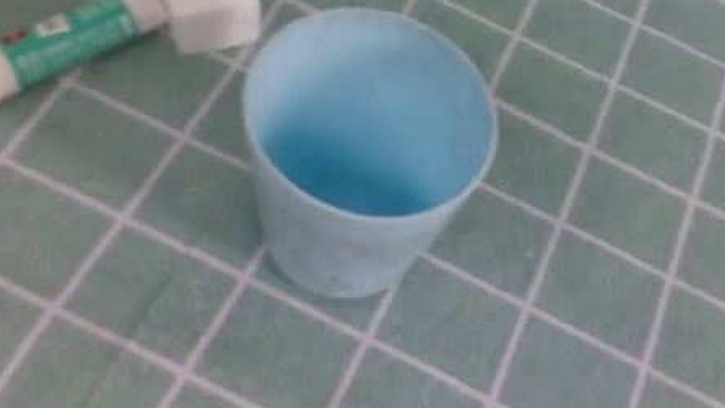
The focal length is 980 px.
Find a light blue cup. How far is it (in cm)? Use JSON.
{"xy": [369, 114], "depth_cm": 35.6}
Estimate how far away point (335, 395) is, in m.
0.34
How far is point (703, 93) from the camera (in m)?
0.46
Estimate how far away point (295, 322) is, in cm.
35.1
